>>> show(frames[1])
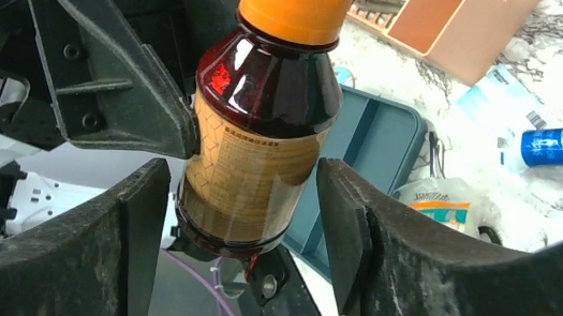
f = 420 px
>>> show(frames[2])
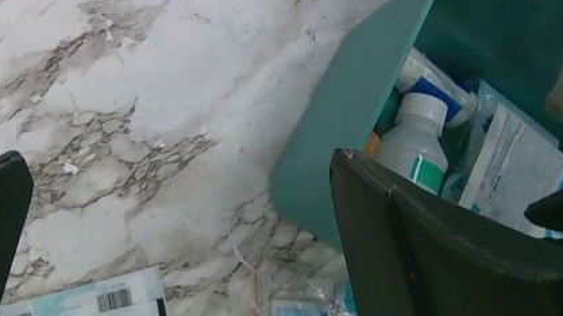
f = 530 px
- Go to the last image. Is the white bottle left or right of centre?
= right
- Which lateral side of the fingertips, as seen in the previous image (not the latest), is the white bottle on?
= right
